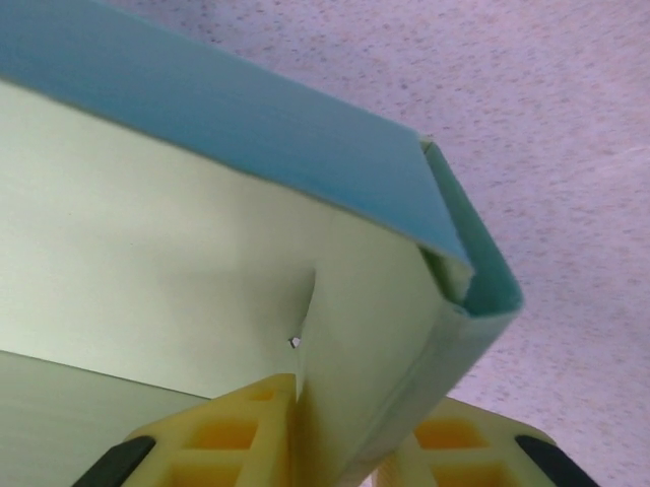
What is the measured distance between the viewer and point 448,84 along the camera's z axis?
0.276 metres

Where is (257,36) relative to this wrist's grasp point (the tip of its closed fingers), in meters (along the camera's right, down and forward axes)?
(-0.042, -0.159, 0.140)

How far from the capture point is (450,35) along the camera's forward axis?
0.281 m

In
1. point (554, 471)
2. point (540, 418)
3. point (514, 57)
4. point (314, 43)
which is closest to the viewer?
point (554, 471)

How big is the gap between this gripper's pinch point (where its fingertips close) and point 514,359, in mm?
220

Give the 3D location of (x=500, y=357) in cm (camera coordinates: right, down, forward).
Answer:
(11.6, 7.4, 26.4)

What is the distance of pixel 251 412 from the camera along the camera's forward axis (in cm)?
7.2

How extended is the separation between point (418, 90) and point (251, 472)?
26.2 centimetres

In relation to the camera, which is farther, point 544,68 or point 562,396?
point 544,68

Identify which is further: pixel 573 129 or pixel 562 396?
pixel 573 129

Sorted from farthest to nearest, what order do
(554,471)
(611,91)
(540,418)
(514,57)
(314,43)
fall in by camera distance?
(611,91)
(514,57)
(540,418)
(314,43)
(554,471)

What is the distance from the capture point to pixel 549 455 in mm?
58

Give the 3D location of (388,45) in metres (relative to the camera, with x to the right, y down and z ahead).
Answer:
(0.041, -0.135, 0.262)

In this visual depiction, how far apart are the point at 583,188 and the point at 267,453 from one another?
334mm

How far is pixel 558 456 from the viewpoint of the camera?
58 millimetres

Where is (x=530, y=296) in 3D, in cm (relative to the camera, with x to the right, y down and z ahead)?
(14.4, 3.5, 27.9)

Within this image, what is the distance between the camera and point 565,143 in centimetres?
30.7

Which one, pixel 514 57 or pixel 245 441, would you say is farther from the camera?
pixel 514 57

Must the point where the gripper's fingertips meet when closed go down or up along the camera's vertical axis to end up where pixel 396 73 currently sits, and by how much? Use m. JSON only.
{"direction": "up", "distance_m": 0.150}

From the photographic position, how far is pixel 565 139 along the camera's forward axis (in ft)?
1.008

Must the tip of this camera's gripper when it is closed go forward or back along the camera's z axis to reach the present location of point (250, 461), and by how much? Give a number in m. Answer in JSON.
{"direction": "back", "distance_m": 0.035}

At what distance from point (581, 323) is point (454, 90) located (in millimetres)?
194

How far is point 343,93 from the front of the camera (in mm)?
247

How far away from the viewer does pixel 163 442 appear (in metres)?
0.062

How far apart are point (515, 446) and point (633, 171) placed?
36.5 cm

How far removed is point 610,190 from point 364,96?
0.222 metres

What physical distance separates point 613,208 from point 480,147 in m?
0.134
